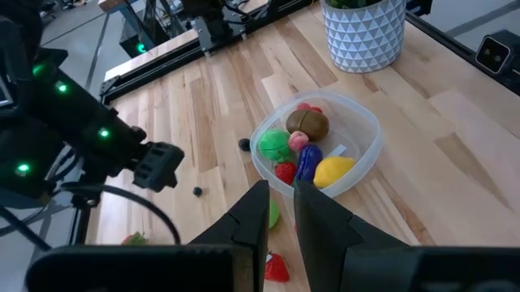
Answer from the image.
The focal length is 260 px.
Which word, right or left, makes 'the yellow lemon is not to the ___ of the gripper' true from the camera's view?
left
Without any mirroring error, which side of the gripper does the yellow lemon show up on in the camera image, left or right?
right
